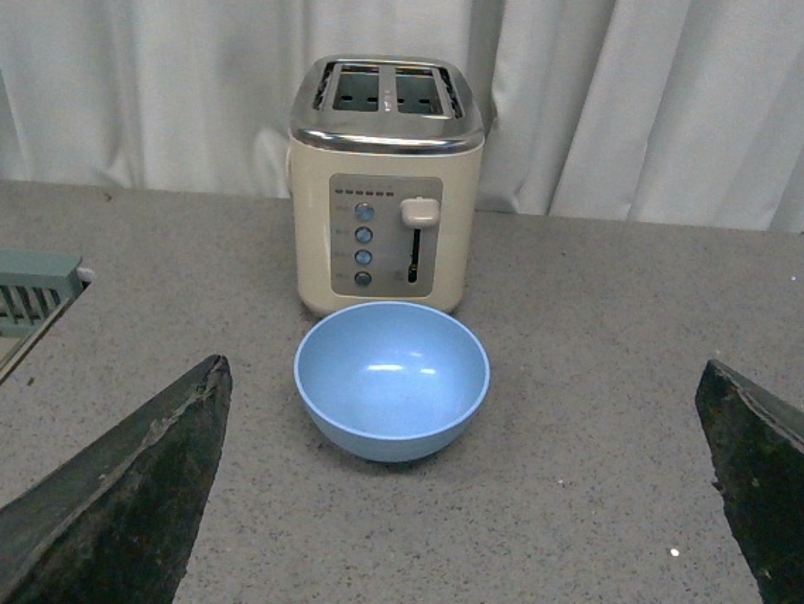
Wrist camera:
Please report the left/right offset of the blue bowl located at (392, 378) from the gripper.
Left 2.1 centimeters

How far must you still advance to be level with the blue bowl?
26.9 centimeters

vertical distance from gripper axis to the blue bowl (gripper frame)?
Down 23.1 centimeters

